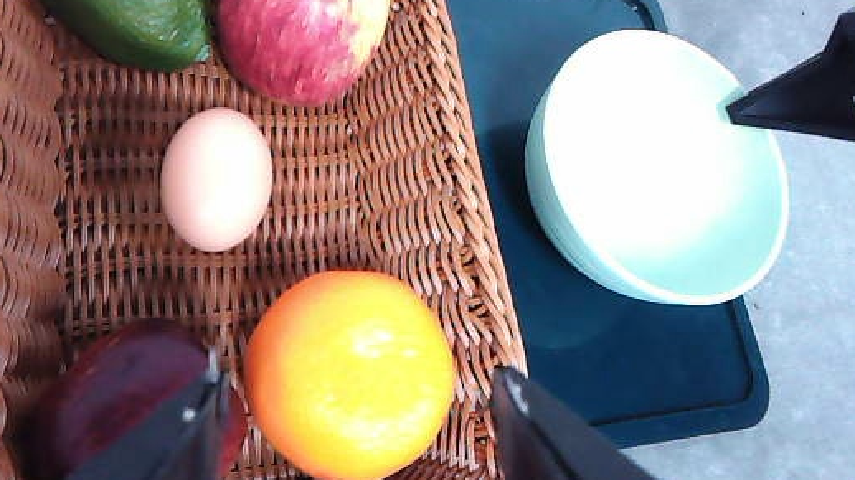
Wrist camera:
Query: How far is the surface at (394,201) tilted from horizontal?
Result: 65 degrees
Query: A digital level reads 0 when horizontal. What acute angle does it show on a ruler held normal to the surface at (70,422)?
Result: 49 degrees
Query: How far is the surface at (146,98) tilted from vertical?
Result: 87 degrees
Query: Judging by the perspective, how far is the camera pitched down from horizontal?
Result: 59 degrees
